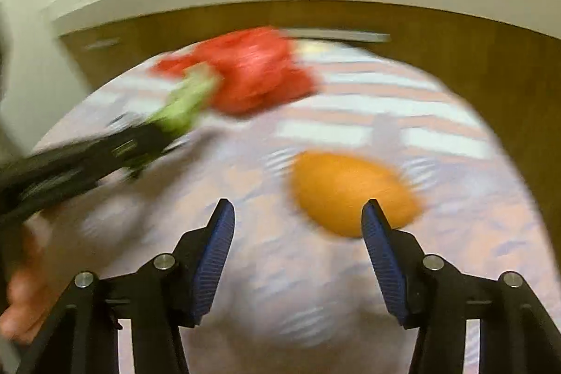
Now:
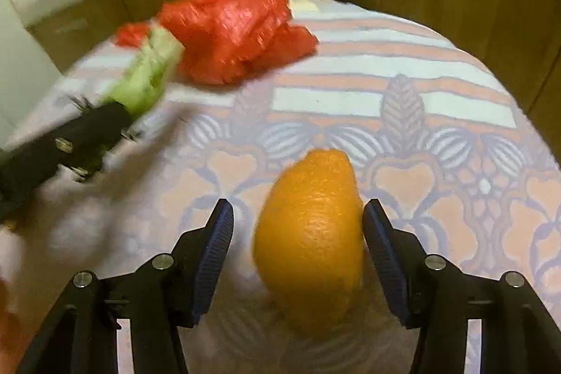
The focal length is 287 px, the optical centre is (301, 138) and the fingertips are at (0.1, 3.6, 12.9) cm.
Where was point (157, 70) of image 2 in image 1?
[197, 99]
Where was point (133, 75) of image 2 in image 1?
[178, 101]
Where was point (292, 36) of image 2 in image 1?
[298, 76]
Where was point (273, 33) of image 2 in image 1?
[283, 73]
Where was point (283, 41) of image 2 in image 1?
[290, 80]
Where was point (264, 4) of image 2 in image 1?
[277, 48]
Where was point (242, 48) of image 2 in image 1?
[257, 84]
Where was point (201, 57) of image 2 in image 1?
[224, 89]
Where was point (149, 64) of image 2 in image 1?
[192, 94]
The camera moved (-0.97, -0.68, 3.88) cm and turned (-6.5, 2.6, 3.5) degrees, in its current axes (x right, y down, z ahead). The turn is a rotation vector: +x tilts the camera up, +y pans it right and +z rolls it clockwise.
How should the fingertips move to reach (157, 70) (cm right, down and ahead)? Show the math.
In image 1: (197, 99)
Lens distortion: too large to triangulate
Depth by eye ≈ 13.4 cm
Right of the camera ≈ -7.6 cm
Down from the camera ≈ -3.6 cm
From the fingertips = (right, down, depth) - fingertips = (-7.6, -3.6, 13.4) - (0.1, 3.6, 12.9) = (-7.7, -7.2, 0.5) cm
If I closed now, would that point be between the fingertips? no
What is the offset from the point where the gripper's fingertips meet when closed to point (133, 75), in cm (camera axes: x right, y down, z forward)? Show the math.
In image 1: (178, 101)
Lens distortion: too large to triangulate
Depth by eye ≈ 13.0 cm
Right of the camera ≈ -8.9 cm
Down from the camera ≈ -3.3 cm
From the fingertips = (right, down, depth) - fingertips = (-8.9, -3.3, 13.0) - (0.1, 3.6, 12.9) = (-9.0, -6.9, 0.1) cm
If I closed now, would that point be between the fingertips? no
